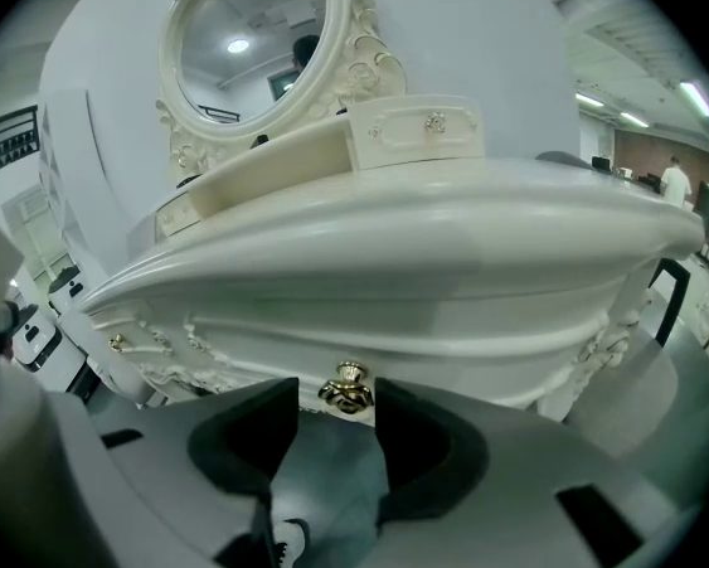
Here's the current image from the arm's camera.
Query: the depth at the spot at pixel (357, 228)?
Result: 4.6 cm
Query: the depth at the spot at pixel (328, 205)?
Result: 5.0 cm
Query: the depth at the spot at pixel (436, 136)?
Result: 18.0 cm
Query: the depth at the spot at pixel (357, 359)?
Result: 9.5 cm
Query: the depth at the spot at pixel (246, 132)?
Result: 34.0 cm
Query: the depth at the spot at pixel (350, 353)?
Result: 9.5 cm
Query: How far is the spot at pixel (344, 344) from where the picture was taken?
Result: 9.2 cm
Query: Checking: how far is the spot at pixel (436, 136) from the spot at pixel (344, 344)?
Result: 23.7 cm
